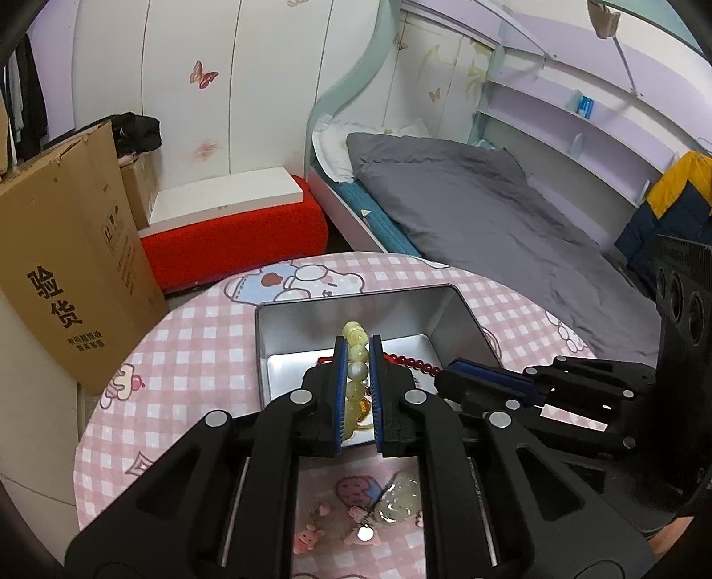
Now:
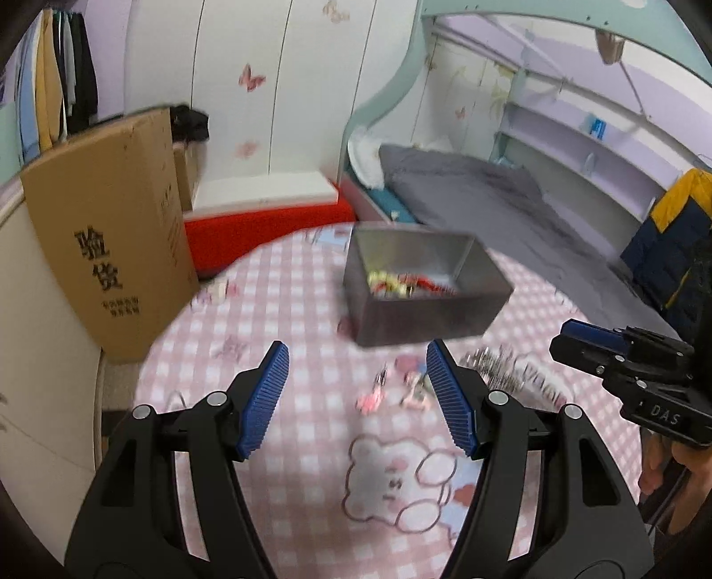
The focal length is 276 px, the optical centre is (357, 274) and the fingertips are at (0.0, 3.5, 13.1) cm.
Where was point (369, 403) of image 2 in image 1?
[301, 544]
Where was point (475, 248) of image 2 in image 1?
[454, 299]
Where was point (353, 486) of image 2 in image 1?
out of view
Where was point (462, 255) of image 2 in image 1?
[436, 307]
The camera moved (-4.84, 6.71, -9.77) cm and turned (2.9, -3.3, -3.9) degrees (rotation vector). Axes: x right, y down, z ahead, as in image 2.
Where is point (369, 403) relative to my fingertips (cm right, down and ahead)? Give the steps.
Match in image 1: (301, 544)
Lens distortion: too large to triangulate
Depth ≈ 19.6 cm
Right of the camera ≈ 0.9 cm
Down from the camera ≈ 9.9 cm
From the fingertips = (right, down, depth) − fingertips = (0.9, 9.9, 19.6) − (0.0, 3.5, 13.1) = (0.9, 6.4, 6.5) cm
Is that point where the fingertips would close? no
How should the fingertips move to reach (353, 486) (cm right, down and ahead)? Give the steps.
Match in image 1: out of view, so can't triangulate
Depth ≈ 14.4 cm
Right of the camera ≈ -0.3 cm
Down from the camera ≈ 14.1 cm
From the fingertips = (right, down, depth) − fingertips = (-0.3, 14.1, 14.4) − (0.0, 3.5, 13.1) = (-0.3, 10.6, 1.3) cm
Is that point where the fingertips would close? no
